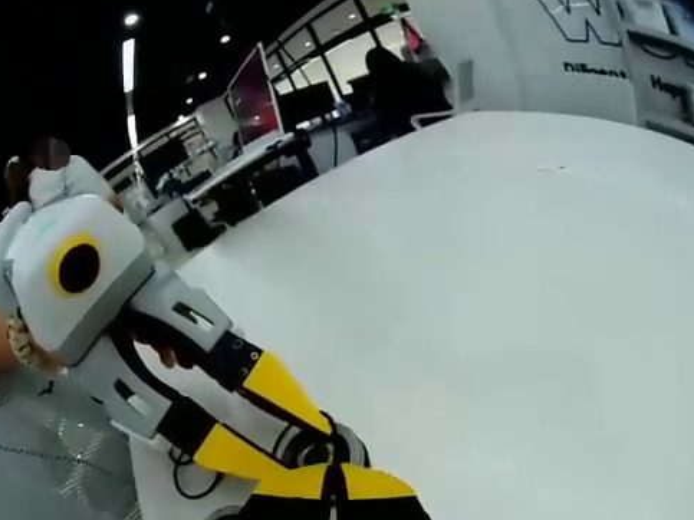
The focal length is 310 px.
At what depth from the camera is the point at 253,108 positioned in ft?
2.256

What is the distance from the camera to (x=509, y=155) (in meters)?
0.431

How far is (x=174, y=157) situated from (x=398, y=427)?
12.617ft

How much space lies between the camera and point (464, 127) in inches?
28.49

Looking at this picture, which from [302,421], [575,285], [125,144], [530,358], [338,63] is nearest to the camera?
[302,421]

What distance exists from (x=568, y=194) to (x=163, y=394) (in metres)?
0.400

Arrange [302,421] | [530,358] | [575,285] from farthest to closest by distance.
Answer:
1. [575,285]
2. [530,358]
3. [302,421]

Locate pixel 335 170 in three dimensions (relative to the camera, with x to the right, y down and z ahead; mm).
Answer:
(-25, -211, 689)

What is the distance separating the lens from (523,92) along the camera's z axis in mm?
1423

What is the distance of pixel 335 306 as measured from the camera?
24.2cm

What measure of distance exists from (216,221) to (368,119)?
8.474 feet

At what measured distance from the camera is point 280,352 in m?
0.216

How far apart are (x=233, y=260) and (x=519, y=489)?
0.424 m

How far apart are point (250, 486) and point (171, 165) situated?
3.820 m

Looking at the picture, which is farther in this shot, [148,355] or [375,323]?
[148,355]

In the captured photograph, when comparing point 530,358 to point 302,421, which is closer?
point 302,421

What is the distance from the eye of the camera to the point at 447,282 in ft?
0.725

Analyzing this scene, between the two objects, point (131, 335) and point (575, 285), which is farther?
point (575, 285)

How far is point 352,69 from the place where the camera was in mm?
3375

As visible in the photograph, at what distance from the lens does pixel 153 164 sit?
2.966 meters

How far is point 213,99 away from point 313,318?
5.814 meters

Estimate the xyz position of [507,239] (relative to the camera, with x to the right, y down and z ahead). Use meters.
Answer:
(0.141, -0.023, 0.242)

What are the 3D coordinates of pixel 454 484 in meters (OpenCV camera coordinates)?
(0.049, 0.096, 0.100)
